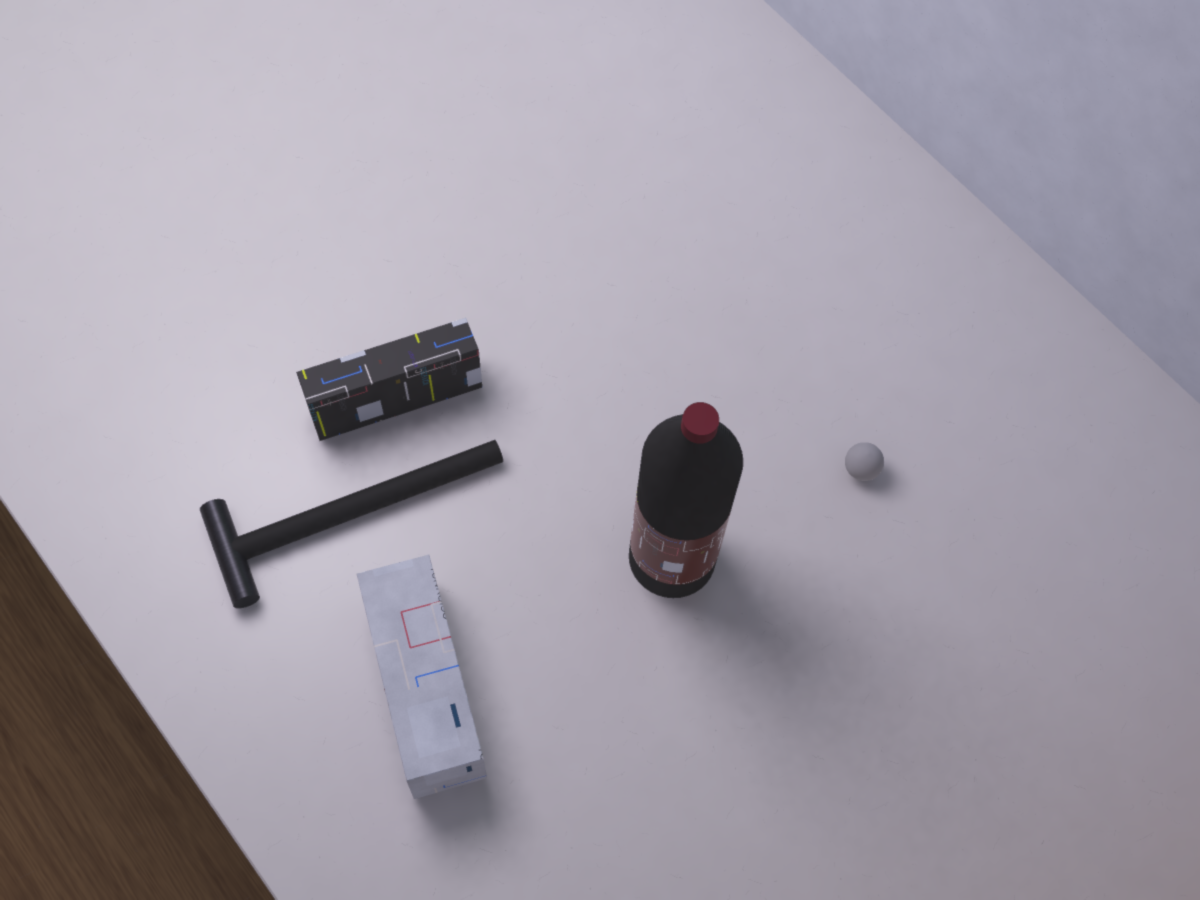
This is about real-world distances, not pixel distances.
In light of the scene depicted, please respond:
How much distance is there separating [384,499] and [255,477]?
0.14m

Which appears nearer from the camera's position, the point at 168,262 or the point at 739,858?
the point at 739,858

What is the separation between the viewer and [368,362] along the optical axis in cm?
143.9

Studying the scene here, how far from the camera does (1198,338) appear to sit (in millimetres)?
1485

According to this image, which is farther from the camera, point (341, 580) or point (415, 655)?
point (341, 580)

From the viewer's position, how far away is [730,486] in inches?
48.22

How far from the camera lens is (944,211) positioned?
5.379 feet

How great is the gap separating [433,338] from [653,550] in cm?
32.0

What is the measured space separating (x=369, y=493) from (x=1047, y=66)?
0.80 meters

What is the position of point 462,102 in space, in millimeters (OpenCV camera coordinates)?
(-160, -405, 1685)

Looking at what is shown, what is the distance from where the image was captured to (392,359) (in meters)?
1.44

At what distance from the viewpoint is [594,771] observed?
1.36 m

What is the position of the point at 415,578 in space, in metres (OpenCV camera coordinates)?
(-0.173, 0.120, 1.351)

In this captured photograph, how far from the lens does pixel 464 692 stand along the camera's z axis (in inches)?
51.42

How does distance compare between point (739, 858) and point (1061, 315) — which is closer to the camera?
point (739, 858)

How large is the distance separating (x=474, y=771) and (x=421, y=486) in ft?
0.98

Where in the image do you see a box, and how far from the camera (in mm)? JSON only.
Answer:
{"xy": [421, 677], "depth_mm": 1311}

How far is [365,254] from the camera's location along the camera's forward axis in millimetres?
1592

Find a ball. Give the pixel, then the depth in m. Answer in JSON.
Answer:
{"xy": [864, 461], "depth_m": 1.460}
